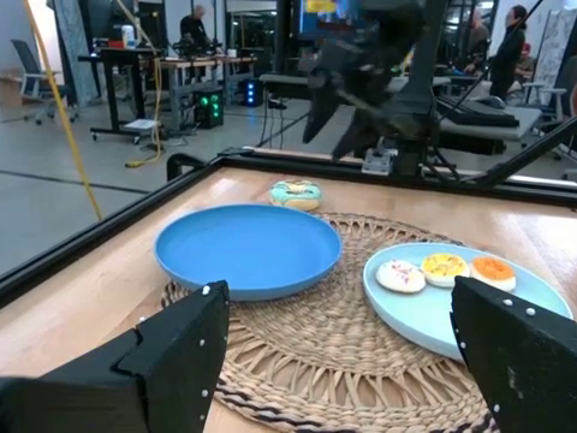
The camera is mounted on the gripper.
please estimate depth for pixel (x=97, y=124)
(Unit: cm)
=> around 443.7 cm
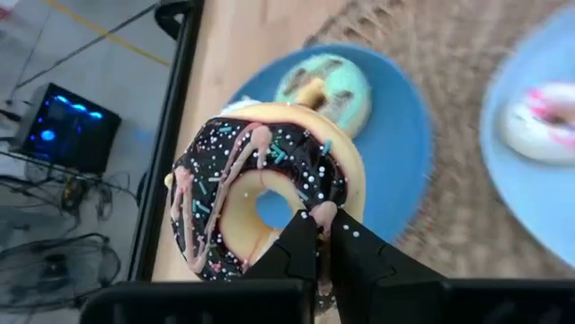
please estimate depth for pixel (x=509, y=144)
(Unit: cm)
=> around 16.7 cm
